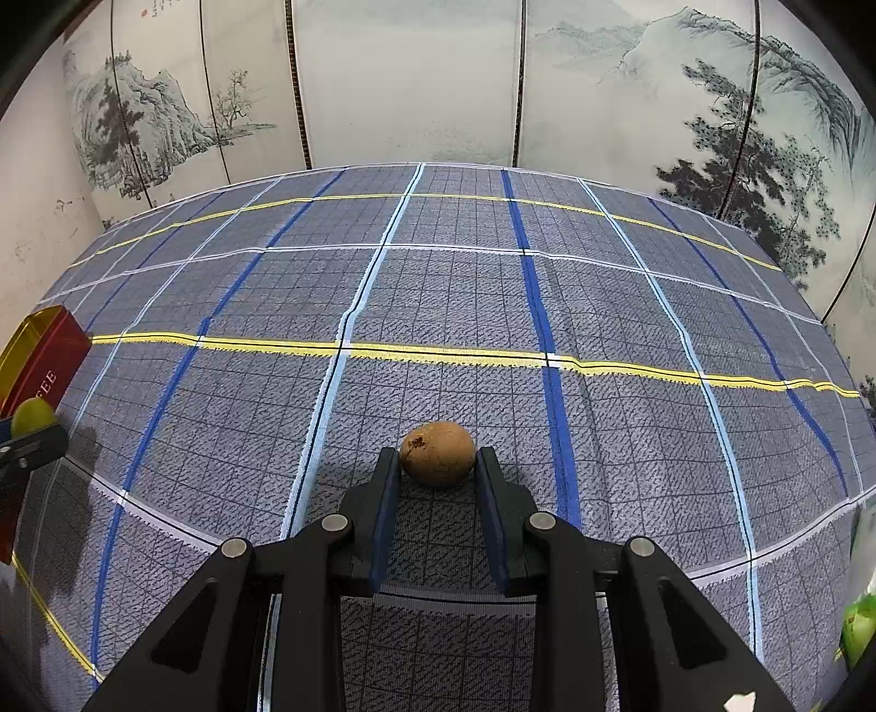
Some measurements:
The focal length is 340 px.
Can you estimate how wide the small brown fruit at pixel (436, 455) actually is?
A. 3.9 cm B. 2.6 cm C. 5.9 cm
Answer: B
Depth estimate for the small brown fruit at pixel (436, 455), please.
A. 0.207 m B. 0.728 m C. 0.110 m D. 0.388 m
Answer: C
